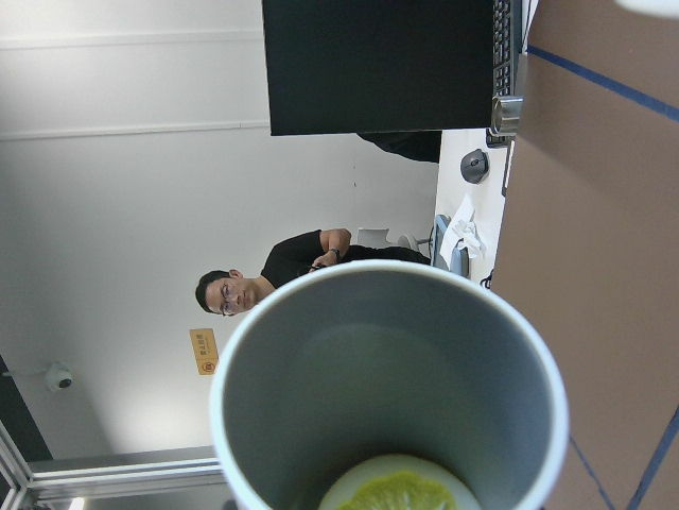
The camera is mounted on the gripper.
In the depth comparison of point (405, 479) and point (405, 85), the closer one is point (405, 479).
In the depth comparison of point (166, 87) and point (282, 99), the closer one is point (282, 99).
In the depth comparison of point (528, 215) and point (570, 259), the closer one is point (570, 259).
